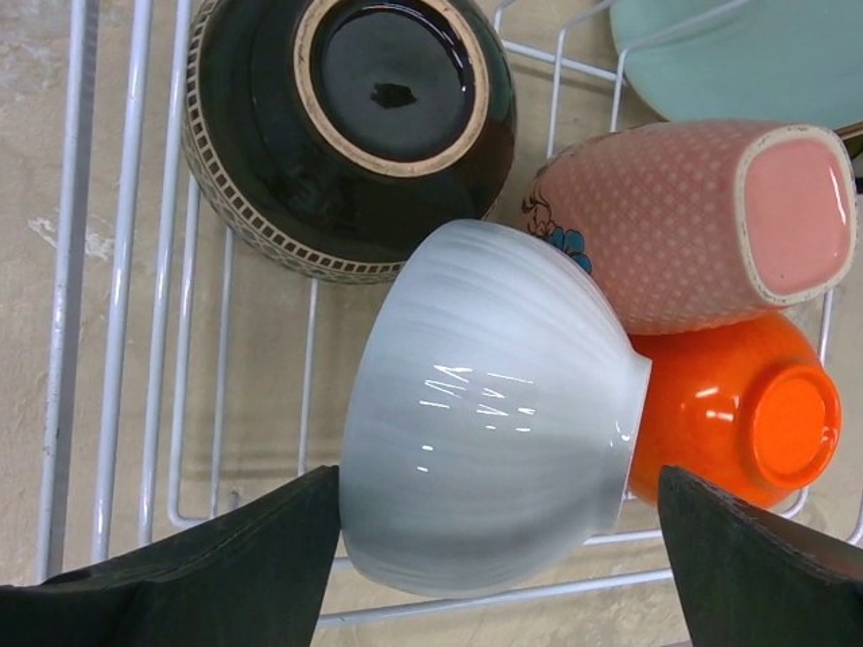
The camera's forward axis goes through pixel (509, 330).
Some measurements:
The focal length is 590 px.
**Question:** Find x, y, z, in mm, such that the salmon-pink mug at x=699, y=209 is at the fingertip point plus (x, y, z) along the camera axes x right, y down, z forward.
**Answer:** [54, -69, 14]

